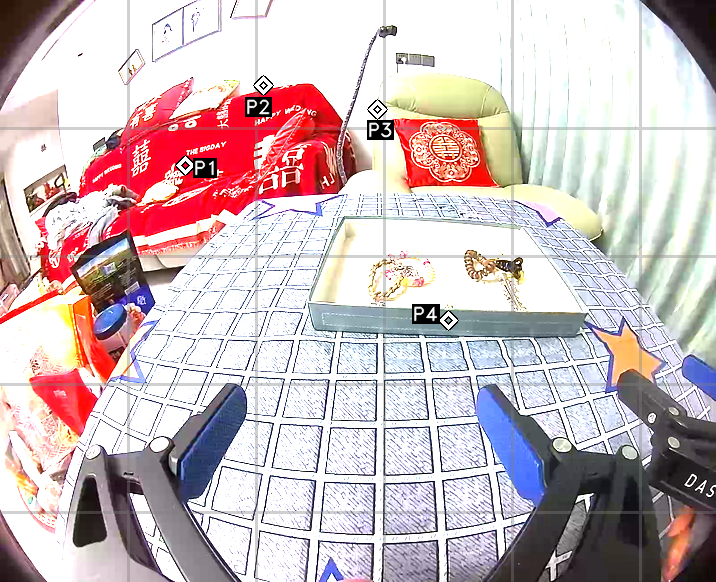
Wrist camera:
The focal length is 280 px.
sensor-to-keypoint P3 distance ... 115 cm
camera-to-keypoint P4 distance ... 24 cm
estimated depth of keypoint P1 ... 136 cm
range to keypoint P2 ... 132 cm
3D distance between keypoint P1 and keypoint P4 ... 191 cm
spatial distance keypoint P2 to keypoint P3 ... 89 cm
